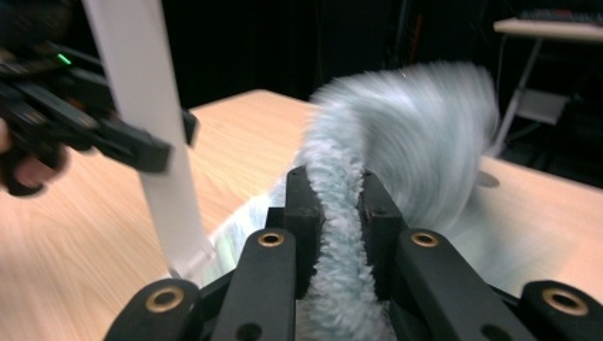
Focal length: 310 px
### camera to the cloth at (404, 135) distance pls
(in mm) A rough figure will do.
Approx. 151 millimeters.

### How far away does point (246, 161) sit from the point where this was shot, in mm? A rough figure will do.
Approx. 484 millimeters.

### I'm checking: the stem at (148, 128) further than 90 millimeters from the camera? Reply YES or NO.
YES.

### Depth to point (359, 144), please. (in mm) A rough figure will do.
Approx. 139 millimeters.

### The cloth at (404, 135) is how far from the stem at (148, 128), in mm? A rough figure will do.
Approx. 147 millimeters.

